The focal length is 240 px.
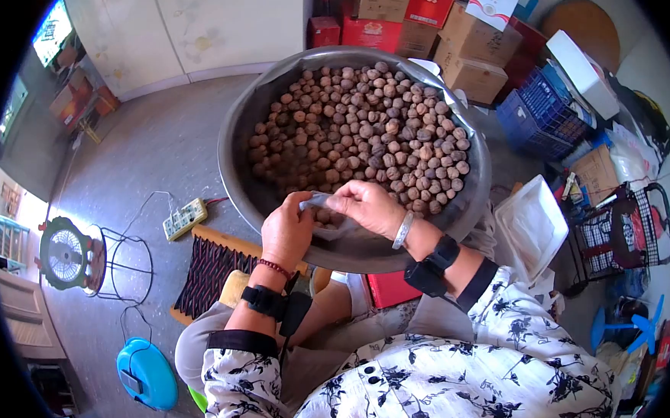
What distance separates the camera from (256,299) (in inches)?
11.46

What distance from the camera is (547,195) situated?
557 millimetres

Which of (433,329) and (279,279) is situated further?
(433,329)

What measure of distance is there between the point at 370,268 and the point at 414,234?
11.4cm

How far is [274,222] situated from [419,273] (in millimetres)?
225

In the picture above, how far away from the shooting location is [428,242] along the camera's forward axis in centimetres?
31.6

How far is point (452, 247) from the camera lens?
312mm

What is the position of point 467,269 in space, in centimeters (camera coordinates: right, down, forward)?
(19.8, 9.1, 30.5)

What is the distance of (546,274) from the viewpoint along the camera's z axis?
0.54m

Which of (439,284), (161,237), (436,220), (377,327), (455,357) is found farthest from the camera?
(161,237)

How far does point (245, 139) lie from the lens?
1.848 feet

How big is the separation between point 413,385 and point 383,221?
8.88 inches

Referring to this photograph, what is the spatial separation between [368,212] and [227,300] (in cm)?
34.6

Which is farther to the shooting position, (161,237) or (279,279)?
(161,237)

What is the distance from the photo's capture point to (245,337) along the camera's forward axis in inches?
10.61

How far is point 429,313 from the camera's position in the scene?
0.44 m

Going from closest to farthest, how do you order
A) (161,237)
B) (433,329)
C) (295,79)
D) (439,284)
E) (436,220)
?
(439,284) < (433,329) < (436,220) < (295,79) < (161,237)

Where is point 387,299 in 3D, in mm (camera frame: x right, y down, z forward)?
(123, 217, 521)

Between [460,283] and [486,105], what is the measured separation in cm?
146.6

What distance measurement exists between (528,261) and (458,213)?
29.5 cm

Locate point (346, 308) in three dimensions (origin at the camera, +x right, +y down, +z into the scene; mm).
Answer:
(25, 237, 525)

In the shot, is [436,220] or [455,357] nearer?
[455,357]

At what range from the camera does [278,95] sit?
62.8 cm
